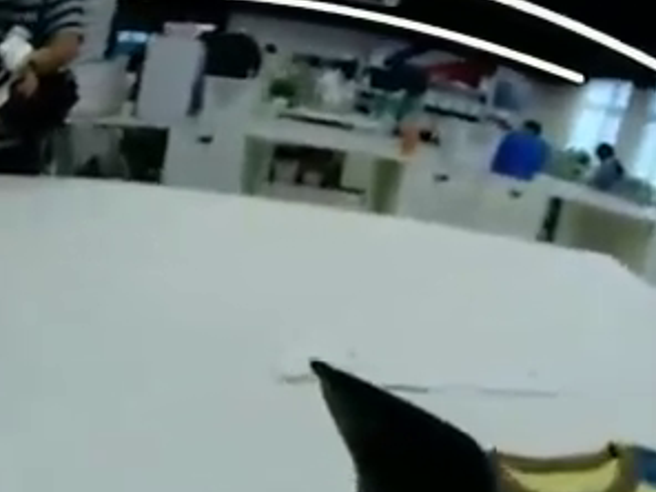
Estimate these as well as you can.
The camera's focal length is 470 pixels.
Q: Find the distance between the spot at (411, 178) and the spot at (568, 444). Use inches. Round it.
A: about 82 in
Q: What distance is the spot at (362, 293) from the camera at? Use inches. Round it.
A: about 23 in
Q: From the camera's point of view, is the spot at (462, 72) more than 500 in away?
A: no
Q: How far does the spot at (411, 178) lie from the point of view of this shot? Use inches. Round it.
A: about 91 in
